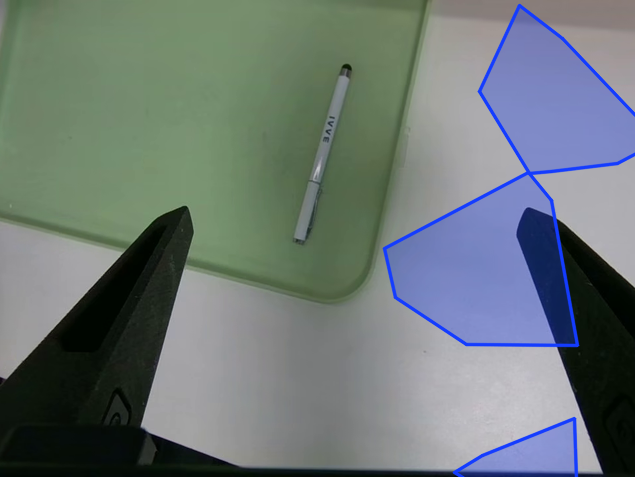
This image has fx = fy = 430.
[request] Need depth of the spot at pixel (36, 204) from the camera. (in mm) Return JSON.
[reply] {"estimate_mm": 390}
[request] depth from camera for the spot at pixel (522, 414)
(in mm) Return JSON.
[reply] {"estimate_mm": 289}
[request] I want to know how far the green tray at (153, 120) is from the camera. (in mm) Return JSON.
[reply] {"estimate_mm": 367}
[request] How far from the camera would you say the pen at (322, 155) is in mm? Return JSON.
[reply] {"estimate_mm": 325}
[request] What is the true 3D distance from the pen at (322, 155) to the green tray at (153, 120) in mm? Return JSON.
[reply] {"estimate_mm": 155}
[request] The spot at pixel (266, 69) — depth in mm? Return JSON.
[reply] {"estimate_mm": 345}
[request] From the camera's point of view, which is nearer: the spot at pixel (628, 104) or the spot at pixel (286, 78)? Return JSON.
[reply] {"estimate": "spot at pixel (628, 104)"}
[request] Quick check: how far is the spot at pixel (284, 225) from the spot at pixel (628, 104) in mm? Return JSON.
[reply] {"estimate_mm": 252}
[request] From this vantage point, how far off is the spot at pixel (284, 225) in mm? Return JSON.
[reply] {"estimate_mm": 335}
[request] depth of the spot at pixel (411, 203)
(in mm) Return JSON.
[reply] {"estimate_mm": 314}
